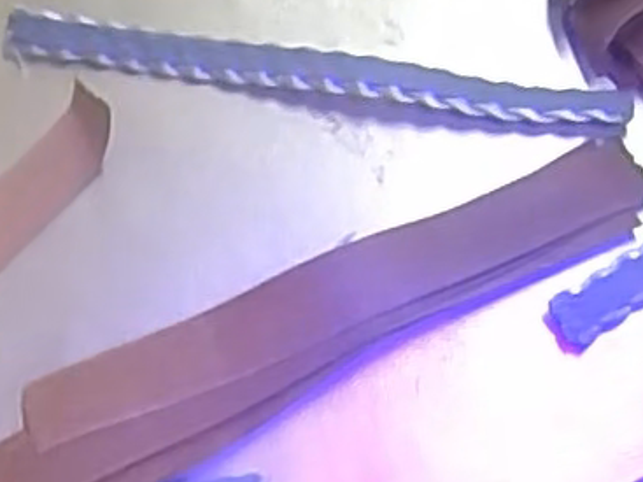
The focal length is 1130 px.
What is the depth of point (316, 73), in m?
0.31
